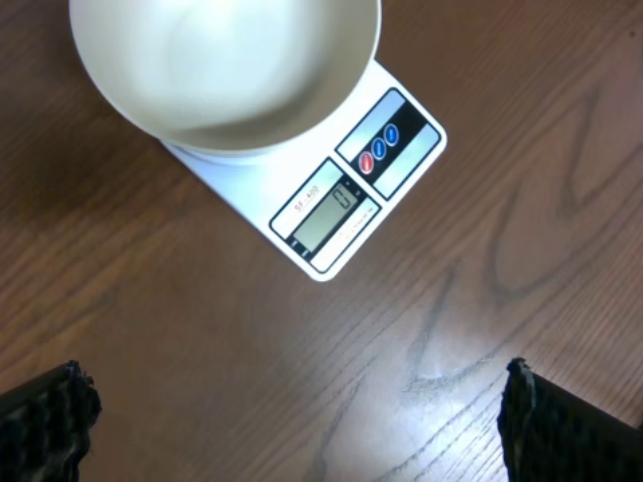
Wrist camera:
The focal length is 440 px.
Along the camera's viewing axis, point <574, 322> is 35.5 centimetres out.
A string stretched from point <66, 87> to point <489, 390> would measure 39.7 centimetres.
The distance between the camera and point <161, 350> comes out to 31.2 centimetres.
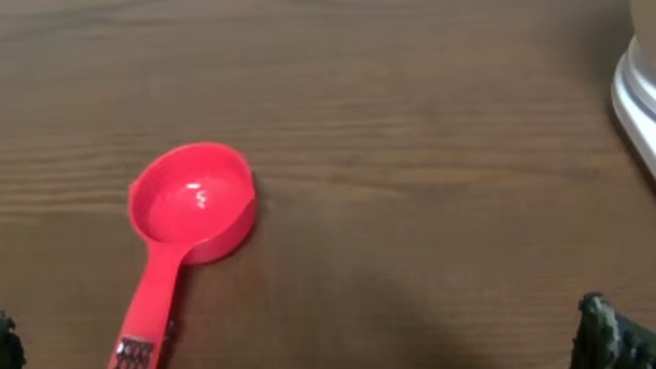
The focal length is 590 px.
Along the camera's viewing axis, point <338, 73> is 41.6 centimetres out.
A string stretched from point <463, 340> to point <338, 73> would measure 21.9 centimetres.
The distance between the camera and point <541, 67> comes out to 39.7 centimetres.
